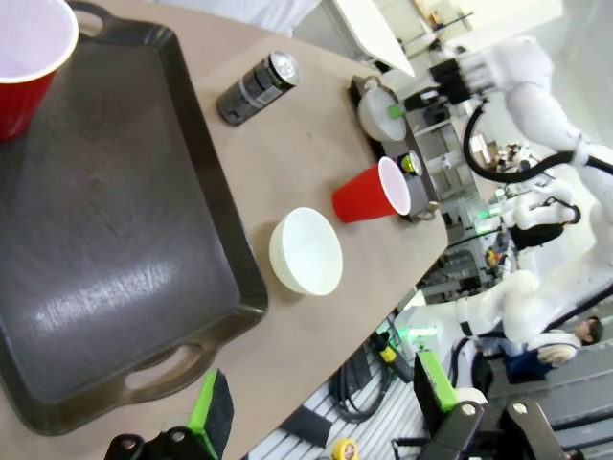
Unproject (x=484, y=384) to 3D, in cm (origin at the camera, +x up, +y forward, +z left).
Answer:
(-112.1, 220.7, -133.5)

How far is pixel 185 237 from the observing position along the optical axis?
13.68 inches

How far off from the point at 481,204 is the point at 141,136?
8.567 feet

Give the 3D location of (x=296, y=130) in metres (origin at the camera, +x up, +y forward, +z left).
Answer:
(0.176, 0.569, 0.017)

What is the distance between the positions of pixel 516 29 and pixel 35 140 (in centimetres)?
416.4

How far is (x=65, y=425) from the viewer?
0.18 meters

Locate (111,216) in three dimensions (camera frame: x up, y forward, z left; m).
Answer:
(0.018, 0.287, 0.180)

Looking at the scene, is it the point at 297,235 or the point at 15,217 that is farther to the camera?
the point at 297,235

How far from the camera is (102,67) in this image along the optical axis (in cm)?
30.7

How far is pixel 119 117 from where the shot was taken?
315mm

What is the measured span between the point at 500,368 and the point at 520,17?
357.0 cm

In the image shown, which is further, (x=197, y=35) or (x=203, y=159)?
(x=197, y=35)

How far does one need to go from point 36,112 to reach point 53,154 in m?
0.05

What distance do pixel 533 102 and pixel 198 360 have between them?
59.7 centimetres

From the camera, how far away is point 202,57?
43.8 cm

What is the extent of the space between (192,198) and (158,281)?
10.2 centimetres

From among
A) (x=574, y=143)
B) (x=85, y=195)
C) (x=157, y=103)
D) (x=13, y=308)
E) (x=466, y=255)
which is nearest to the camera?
(x=13, y=308)

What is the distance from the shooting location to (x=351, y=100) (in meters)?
0.79

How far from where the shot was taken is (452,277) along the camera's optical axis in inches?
100.35

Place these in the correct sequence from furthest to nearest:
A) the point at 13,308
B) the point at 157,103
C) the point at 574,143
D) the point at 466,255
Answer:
1. the point at 466,255
2. the point at 574,143
3. the point at 157,103
4. the point at 13,308

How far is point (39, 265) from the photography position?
0.22m

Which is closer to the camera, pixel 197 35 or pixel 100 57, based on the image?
pixel 100 57

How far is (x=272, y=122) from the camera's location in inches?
20.63
